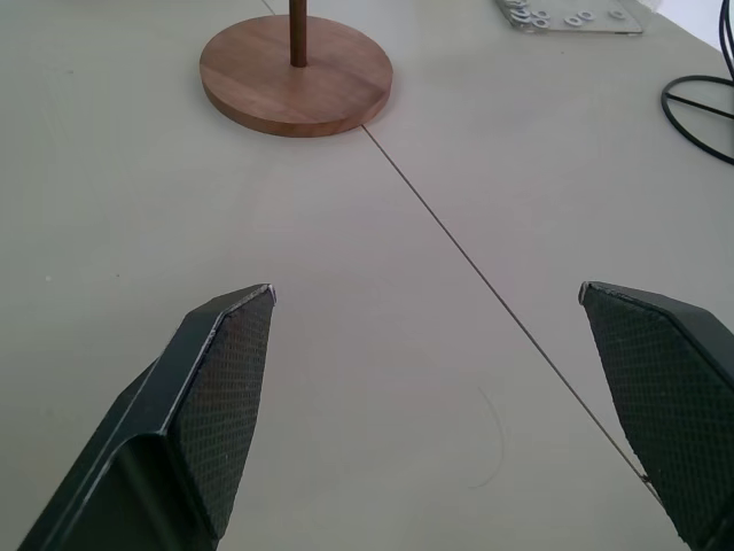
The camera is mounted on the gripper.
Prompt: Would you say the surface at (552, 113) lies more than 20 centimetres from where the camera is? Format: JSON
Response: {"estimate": true}

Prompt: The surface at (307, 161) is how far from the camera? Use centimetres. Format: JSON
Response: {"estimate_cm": 29.9}

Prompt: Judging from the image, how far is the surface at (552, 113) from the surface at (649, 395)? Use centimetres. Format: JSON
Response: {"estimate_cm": 35.5}

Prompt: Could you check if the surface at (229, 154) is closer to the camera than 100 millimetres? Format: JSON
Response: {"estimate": false}

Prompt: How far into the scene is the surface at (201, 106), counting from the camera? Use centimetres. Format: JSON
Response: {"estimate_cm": 31.6}

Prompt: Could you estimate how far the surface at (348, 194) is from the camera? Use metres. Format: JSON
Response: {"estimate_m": 0.286}

